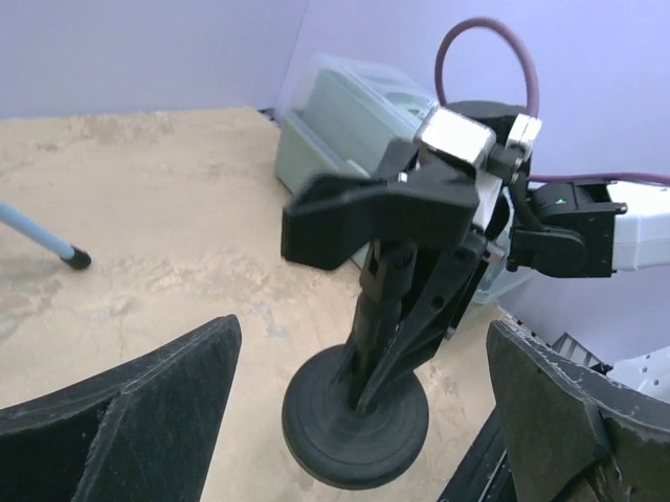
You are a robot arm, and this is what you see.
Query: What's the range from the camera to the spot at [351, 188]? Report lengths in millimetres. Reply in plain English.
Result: The distance between the lens and the spot at [351, 188] is 168 mm.
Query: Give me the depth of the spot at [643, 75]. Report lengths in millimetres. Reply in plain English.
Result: The camera sees the spot at [643, 75] at a depth of 550 mm.
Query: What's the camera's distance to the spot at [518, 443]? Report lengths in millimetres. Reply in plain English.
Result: The camera is separated from the spot at [518, 443] by 108 mm.
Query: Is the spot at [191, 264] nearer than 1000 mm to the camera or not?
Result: yes
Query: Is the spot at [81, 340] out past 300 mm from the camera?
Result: yes
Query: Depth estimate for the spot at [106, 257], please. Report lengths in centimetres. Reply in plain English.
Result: The distance from the camera to the spot at [106, 257] is 52.2 cm.
